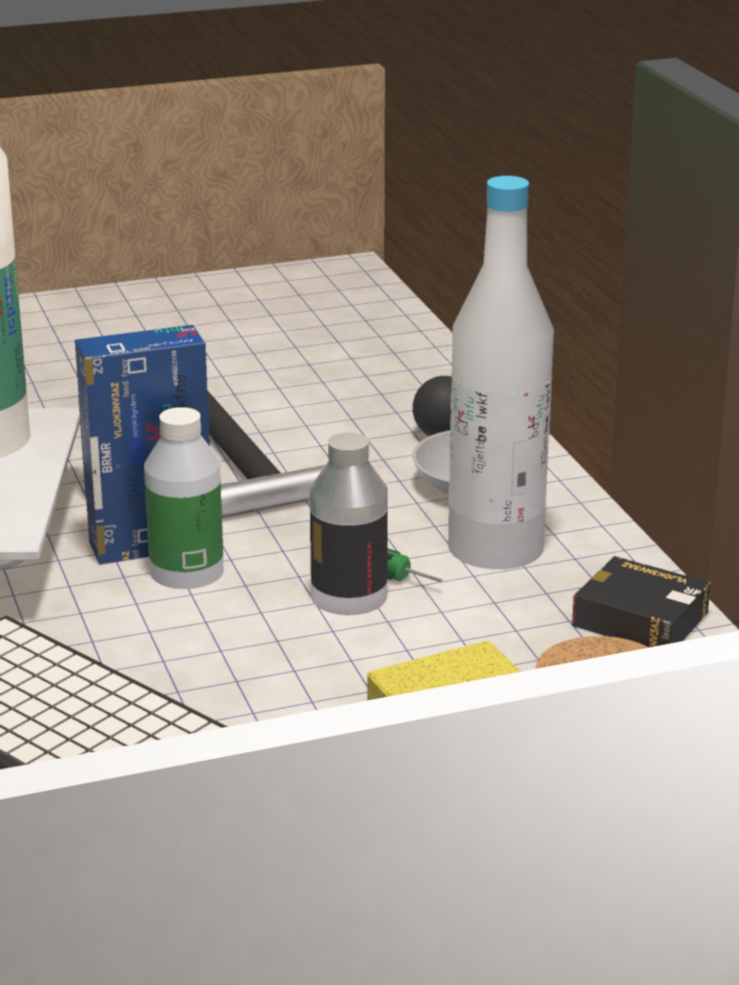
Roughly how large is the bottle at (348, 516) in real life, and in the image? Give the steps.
Actual span ≈ 13.8 cm
Endpoints: (348, 433), (348, 615)
Span in pixels = 615 - 433 = 182 px
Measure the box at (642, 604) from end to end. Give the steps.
Actual span ≈ 9.2 cm
Endpoints: (581, 588), (701, 621)
Span in pixels = sqrt((701 - 581)^2 + (621 - 588)^2) = 124 px
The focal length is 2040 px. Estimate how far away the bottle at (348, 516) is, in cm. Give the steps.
Distance = focal length * actual span / span in pixels = 2040 * 13.8 / 182 = 154.7 cm
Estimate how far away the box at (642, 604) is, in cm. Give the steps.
Distance = focal length * actual span / span in pixels = 2040 * 9.2 / 124 = 151.4 cm
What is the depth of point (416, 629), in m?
1.501
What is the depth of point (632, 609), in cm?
147.3
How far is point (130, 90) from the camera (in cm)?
203.7
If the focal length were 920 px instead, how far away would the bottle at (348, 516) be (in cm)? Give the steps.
Distance = focal length * actual span / span in pixels = 920 * 13.8 / 182 = 69.8 cm
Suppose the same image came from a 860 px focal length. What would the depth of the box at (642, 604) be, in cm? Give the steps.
Distance = focal length * actual span / span in pixels = 860 * 9.2 / 124 = 63.8 cm
